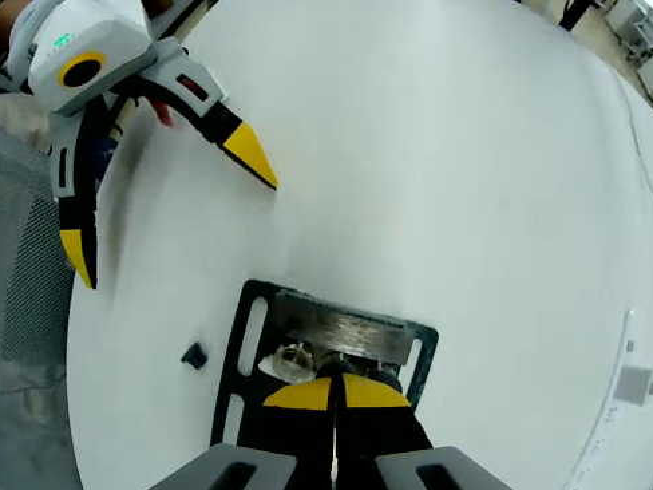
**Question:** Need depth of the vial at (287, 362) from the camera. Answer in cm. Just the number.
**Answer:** 13.6

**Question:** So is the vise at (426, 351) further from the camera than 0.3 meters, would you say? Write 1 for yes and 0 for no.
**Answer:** 0

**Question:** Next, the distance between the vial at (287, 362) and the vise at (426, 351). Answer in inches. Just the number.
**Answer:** 3.8

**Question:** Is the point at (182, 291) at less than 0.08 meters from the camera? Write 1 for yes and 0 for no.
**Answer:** 0

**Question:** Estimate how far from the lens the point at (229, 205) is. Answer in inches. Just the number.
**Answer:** 7.9

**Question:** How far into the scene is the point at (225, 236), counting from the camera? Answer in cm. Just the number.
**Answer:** 19.6

